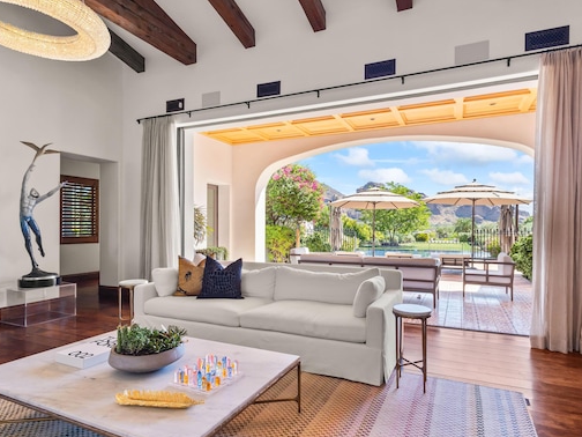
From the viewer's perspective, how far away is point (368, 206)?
311 inches

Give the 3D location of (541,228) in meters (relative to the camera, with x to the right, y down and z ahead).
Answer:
(2.54, 0.10, 3.62)

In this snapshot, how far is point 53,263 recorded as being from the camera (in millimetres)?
5741

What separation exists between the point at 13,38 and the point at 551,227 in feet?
16.1

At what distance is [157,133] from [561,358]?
5991mm

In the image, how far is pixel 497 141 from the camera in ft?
22.1

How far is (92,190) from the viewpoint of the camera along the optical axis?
871 cm

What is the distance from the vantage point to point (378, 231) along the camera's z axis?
14.7 meters

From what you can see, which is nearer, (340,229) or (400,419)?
(400,419)

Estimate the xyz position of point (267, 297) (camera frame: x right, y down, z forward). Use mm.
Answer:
(-239, 825, 3885)

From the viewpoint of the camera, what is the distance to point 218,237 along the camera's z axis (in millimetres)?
9524

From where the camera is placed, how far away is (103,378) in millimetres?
2104

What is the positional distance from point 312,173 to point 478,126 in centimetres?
443

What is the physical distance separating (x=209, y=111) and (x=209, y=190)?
13.0 ft

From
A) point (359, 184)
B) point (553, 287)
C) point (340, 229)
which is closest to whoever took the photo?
point (553, 287)

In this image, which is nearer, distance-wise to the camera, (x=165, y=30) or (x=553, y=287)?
(x=553, y=287)

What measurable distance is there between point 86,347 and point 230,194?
7.03m

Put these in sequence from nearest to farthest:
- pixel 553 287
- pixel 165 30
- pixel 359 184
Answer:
pixel 553 287
pixel 165 30
pixel 359 184

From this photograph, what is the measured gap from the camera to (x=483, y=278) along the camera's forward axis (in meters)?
5.65

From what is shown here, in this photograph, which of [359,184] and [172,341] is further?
[359,184]

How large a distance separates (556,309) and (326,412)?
264 cm

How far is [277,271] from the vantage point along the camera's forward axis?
3.95 metres

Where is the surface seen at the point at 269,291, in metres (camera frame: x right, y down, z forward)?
(-0.22, 0.77, 3.89)
